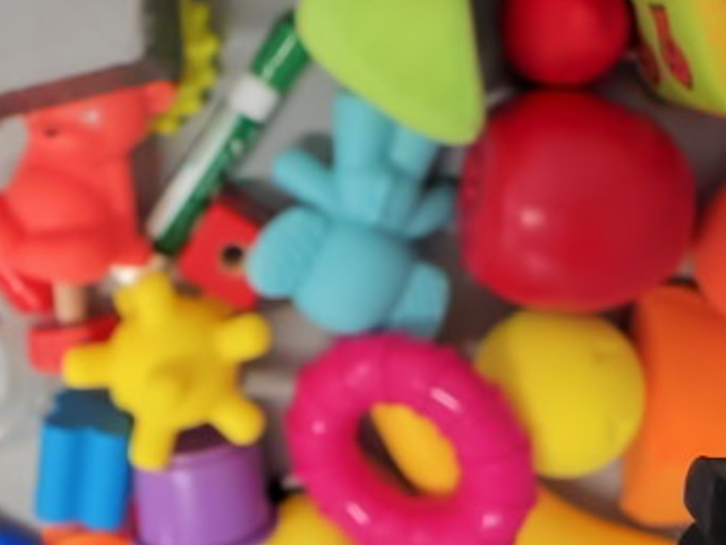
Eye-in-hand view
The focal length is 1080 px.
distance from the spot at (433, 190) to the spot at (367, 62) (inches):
3.5
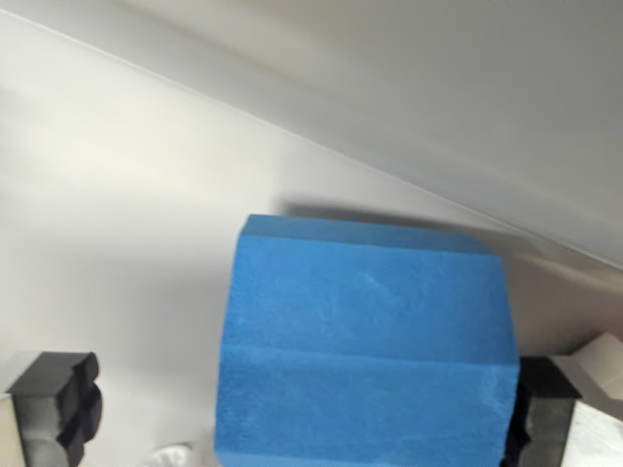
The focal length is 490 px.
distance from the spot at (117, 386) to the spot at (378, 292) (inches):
3.6
